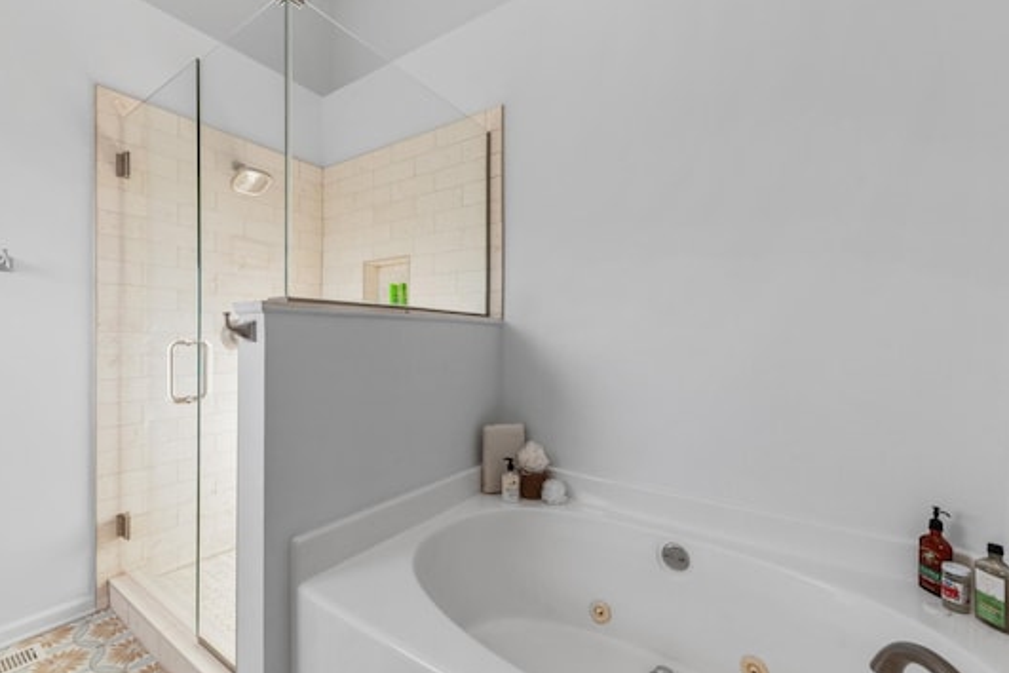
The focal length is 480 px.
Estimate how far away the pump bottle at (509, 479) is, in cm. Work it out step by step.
Edges: (510, 457), (510, 501)
Real size: about 16.6 cm
Apparent size = 501 - 457 = 44 px
Depth = focal length * real size / apparent size = 480 * 16.6 / 44 = 181.1 cm
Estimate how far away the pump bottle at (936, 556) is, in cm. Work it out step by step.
Edges: (935, 506), (935, 596)
Real size: about 22.0 cm
Apparent size = 596 - 506 = 90 px
Depth = focal length * real size / apparent size = 480 * 22.0 / 90 = 117.3 cm
